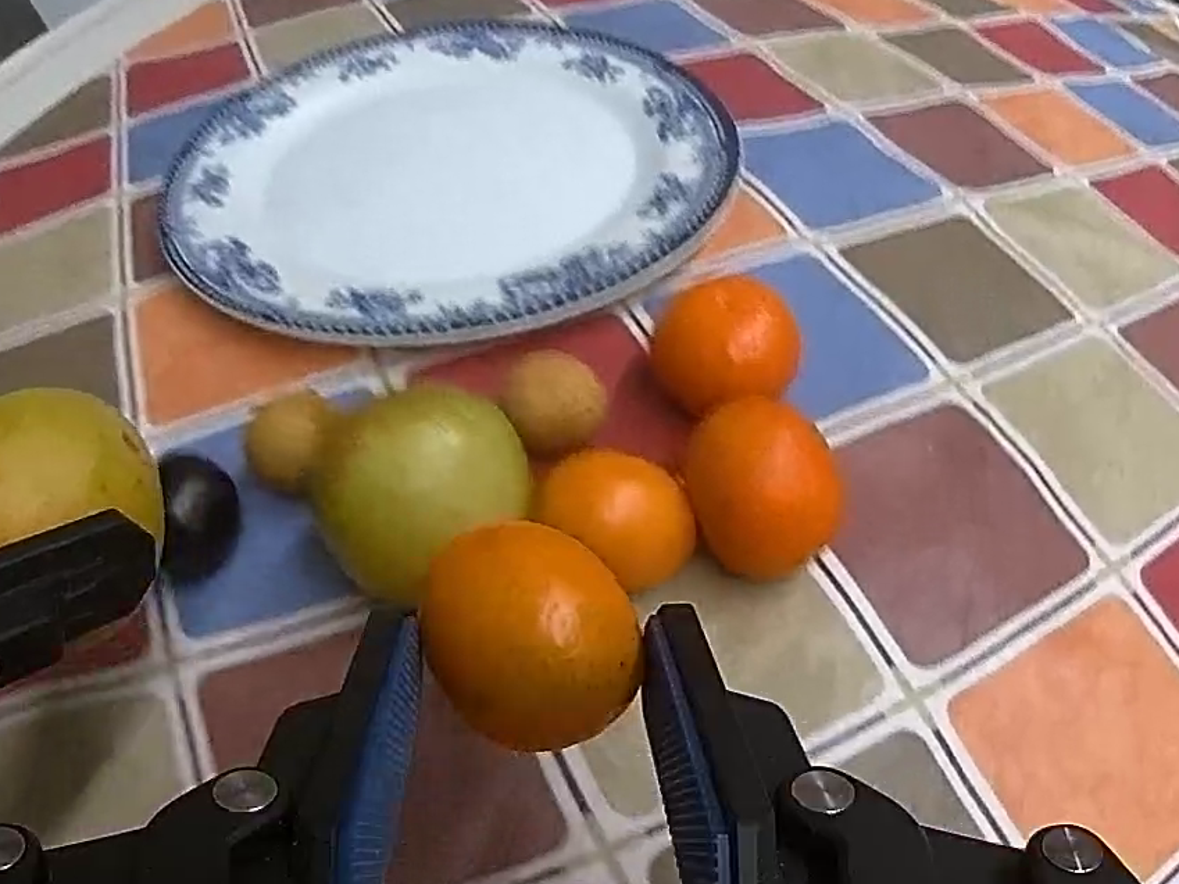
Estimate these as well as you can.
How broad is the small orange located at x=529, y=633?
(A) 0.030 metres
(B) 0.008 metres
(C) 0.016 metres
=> A
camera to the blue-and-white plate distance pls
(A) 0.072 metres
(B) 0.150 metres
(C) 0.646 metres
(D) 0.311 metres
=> D
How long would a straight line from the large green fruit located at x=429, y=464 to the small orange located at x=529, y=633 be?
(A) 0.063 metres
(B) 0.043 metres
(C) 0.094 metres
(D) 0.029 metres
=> A
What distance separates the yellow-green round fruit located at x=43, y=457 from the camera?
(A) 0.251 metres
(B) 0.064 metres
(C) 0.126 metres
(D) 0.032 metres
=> C
